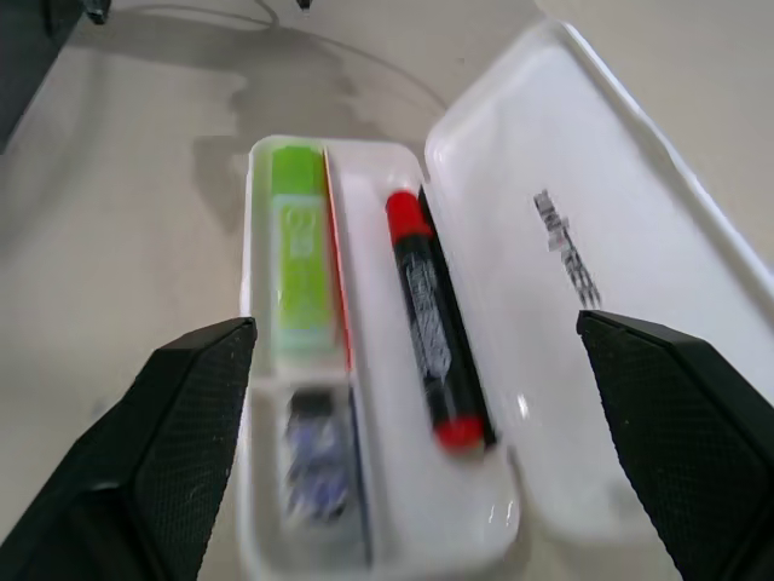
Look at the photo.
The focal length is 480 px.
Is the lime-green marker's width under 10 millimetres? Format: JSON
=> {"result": false}
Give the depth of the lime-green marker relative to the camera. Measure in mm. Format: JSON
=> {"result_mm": 180}
